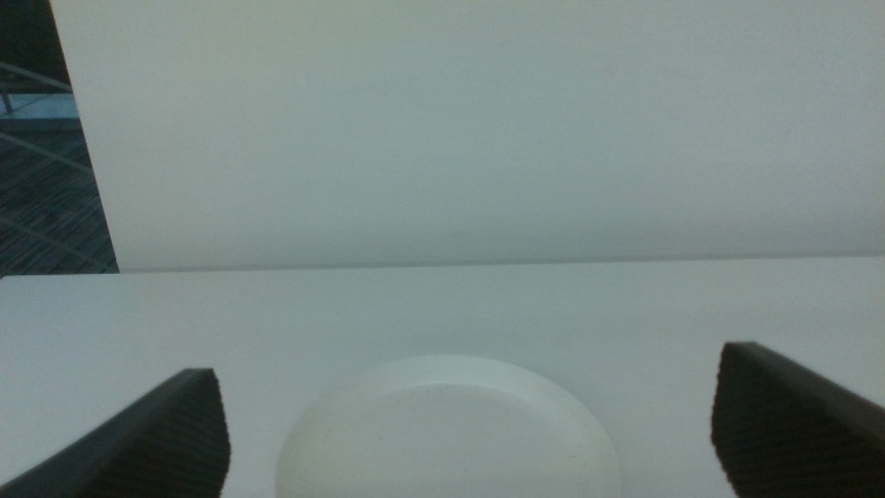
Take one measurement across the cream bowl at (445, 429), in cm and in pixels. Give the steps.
Physical size: about 19.2 cm
Opposite edges: (295, 426), (602, 426)
Size in pixels = 602 - 295 = 307 px
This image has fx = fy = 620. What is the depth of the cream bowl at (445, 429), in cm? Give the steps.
Distance from the camera = focal length * physical size / size in pixels = 620 * 19.2 / 307 = 38.8 cm
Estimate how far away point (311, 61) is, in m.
0.562
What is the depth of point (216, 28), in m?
0.543
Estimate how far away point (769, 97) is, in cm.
60.9
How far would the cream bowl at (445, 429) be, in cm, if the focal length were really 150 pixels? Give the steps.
Distance from the camera = focal length * physical size / size in pixels = 150 * 19.2 / 307 = 9.4 cm
